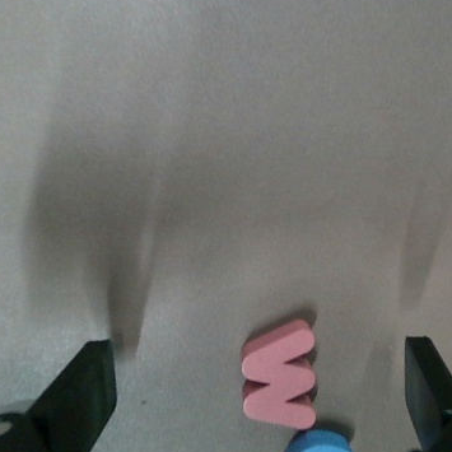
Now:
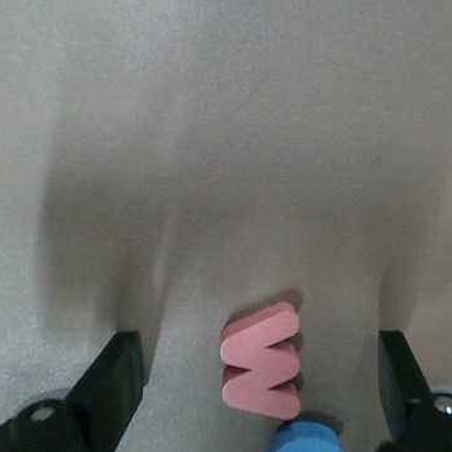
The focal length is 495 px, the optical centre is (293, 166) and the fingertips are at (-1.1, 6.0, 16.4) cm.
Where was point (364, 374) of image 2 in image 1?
[374, 385]
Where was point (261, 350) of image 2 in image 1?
[279, 366]
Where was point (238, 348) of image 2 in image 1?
[258, 364]
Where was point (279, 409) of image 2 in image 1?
[296, 419]
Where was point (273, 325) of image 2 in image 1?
[290, 342]
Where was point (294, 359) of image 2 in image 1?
[310, 373]
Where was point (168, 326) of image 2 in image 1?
[188, 340]
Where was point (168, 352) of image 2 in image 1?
[190, 365]
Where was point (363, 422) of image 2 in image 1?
[372, 429]
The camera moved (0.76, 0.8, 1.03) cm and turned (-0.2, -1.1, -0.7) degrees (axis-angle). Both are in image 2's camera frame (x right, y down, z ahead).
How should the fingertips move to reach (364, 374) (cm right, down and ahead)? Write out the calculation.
In image 1: (374, 385)
Lens distortion: small
Without the rotation = (374, 385) rotated by (0.2, 1.1, 0.7) degrees = (381, 385)
Parallax in x = 381 - 364 = 17 px
Pixels from centre = 381 - 293 = 88 px
Depth = (focal length * move right - pixels from centre * move ahead) / parallax = (495 * 0.76 - 88 * 1.03) / 17 = (376.2 - 90.64) / 17 = 285.56 / 17 = 16.8 cm
Right of the camera = (x - centre x) * depth / focal length = (364 - 293) * 16.8 / 495 = 2.4 cm
Down from the camera = (y - centre y) * depth / focal length = (374 - 166) * 16.8 / 495 = 7.1 cm
From the fingertips = (right, down, depth) - fingertips = (2.4, 7.1, 16.8) - (-1.1, 6.0, 16.4) = (3.5, 1.1, 0.4) cm
Between the fingers? maybe
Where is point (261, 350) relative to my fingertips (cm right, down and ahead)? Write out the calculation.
In image 1: (279, 366)
Lens distortion: small
Without the rotation = (279, 366) rotated by (0.2, 1.1, 0.7) degrees = (286, 364)
Parallax in x = 286 - 261 = 25 px
Pixels from centre = 286 - 293 = -7 px
Depth = (focal length * move right - pixels from centre * move ahead) / parallax = (495 * 0.76 - (-7) * 1.03) / 25 = (376.2 - (-7.21)) / 25 = 383.41 / 25 = 15.3 cm
Right of the camera = (x - centre x) * depth / focal length = (261 - 293) * 15.3 / 495 = -1.0 cm
Down from the camera = (y - centre y) * depth / focal length = (350 - 166) * 15.3 / 495 = 5.7 cm
From the fingertips = (right, down, depth) - fingertips = (-1.0, 5.7, 15.3) - (-1.1, 6.0, 16.4) = (0.1, -0.3, -1.1) cm
Between the fingers? yes
